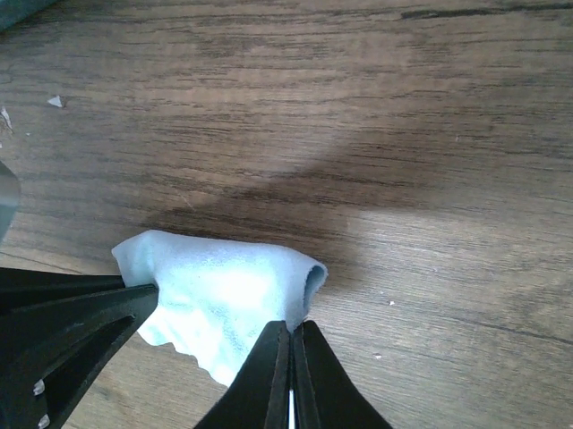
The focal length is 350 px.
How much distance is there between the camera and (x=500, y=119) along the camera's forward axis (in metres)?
0.106

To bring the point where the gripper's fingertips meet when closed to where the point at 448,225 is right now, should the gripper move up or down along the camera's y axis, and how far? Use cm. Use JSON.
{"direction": "up", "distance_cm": 3.0}

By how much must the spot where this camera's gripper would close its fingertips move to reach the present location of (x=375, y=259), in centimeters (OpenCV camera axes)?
(3.3, -1.7, 4.0)

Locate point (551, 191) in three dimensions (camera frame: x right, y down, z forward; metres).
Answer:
(0.084, -0.007, 0.108)

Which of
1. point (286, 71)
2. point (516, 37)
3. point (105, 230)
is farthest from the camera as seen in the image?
point (105, 230)

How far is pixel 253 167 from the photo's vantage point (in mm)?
139

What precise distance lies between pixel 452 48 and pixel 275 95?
5.9 centimetres

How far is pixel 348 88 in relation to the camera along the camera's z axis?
118 millimetres

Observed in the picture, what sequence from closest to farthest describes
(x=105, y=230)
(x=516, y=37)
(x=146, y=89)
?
(x=516, y=37) → (x=146, y=89) → (x=105, y=230)

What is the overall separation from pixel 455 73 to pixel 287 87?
5.4 cm

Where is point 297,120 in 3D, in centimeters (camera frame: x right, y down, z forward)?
(0.5, -3.4, 12.7)

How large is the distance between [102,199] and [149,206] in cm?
2.9

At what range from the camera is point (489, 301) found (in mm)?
126

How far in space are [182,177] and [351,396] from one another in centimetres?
11.9

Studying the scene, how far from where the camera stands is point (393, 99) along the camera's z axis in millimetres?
114

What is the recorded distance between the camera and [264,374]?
63 mm

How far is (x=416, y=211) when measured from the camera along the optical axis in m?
0.124

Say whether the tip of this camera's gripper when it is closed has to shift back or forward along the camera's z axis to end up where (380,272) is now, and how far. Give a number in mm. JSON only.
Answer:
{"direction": "forward", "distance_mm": 41}

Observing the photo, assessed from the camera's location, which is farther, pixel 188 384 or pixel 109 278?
pixel 188 384

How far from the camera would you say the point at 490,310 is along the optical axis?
0.415ft

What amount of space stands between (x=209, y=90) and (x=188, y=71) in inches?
0.43

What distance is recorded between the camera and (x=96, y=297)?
0.140m

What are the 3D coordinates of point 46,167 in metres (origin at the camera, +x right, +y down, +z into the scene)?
(-0.122, -0.024, 0.177)

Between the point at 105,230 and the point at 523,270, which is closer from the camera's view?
the point at 523,270

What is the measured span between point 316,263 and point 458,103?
68 mm

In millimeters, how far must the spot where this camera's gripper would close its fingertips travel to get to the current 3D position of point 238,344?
73

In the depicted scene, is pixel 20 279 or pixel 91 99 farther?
pixel 91 99
